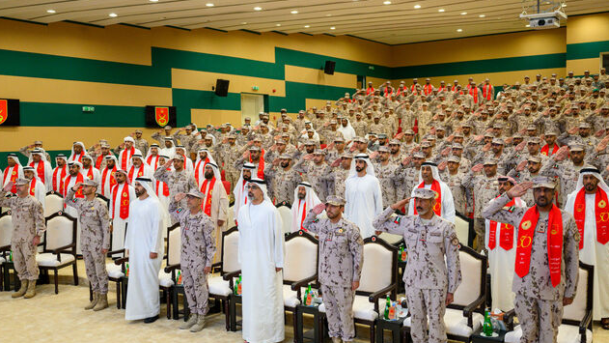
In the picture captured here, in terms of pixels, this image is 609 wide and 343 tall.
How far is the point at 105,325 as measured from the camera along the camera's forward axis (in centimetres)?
644

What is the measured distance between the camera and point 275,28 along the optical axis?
61.6 ft

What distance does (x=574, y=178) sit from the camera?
740 centimetres

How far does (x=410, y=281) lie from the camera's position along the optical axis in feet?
14.9

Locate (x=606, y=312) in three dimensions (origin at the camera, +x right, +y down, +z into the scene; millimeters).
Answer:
(2905, 1355, 5443)

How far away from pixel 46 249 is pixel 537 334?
6.74 meters

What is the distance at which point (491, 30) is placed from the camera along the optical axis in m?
23.1

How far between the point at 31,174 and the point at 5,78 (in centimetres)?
576

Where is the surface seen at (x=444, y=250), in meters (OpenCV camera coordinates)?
(1.11, 0.63, 4.50)

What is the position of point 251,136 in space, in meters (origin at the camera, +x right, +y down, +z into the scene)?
(-1.24, -0.81, 13.44)

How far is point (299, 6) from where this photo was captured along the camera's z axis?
14.8 meters

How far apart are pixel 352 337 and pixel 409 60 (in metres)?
23.0

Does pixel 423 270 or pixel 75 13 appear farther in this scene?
pixel 75 13

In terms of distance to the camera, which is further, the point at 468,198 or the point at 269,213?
the point at 468,198

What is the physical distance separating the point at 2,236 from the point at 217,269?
3.26 m

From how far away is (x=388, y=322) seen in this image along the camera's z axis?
4998mm

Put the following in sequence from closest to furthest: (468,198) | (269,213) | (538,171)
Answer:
(269,213) → (538,171) → (468,198)

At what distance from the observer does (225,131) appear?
1433 cm

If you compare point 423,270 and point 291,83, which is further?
point 291,83

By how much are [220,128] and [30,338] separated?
10.4 metres

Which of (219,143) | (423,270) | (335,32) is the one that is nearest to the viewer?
(423,270)

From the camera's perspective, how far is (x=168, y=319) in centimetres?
659

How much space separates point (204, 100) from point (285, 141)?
816 centimetres
